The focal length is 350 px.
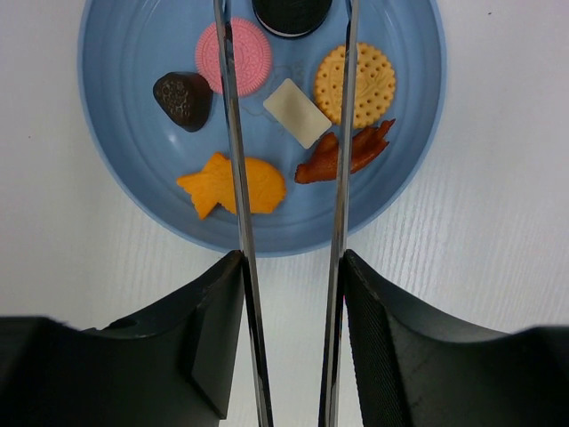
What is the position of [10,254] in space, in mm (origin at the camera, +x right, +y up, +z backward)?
(-184, -27, -226)

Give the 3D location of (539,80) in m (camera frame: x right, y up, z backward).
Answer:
(0.155, 0.083, -0.213)

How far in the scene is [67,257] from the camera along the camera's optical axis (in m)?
0.227

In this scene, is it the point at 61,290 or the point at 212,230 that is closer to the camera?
the point at 212,230

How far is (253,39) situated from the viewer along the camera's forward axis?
0.197m

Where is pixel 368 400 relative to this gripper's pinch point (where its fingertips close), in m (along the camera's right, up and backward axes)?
(0.022, -0.034, 0.051)

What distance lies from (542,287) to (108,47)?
0.311 m

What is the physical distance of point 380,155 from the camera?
0.210 m

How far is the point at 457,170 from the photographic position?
22.0 centimetres

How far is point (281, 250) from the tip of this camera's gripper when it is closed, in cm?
5.6

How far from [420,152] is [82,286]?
0.231 m

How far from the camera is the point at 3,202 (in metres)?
0.221

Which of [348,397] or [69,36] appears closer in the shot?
[69,36]

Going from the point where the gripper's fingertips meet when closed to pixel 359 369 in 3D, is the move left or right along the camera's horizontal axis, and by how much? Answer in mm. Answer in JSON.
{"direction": "right", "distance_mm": 22}

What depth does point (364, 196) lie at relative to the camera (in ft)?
0.685

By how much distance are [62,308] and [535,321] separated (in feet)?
1.055

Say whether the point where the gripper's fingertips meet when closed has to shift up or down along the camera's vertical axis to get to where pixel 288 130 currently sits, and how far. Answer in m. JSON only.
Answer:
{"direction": "up", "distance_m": 0.067}

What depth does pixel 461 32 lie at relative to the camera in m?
0.209

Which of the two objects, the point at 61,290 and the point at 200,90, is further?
the point at 61,290

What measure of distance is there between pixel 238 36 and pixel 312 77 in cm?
4.8

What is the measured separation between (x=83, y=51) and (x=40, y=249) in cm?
12.9

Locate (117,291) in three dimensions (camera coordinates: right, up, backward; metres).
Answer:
(-0.114, -0.051, -0.230)

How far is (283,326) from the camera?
23.5 cm

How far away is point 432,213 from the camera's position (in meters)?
0.224

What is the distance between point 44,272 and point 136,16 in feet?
0.564
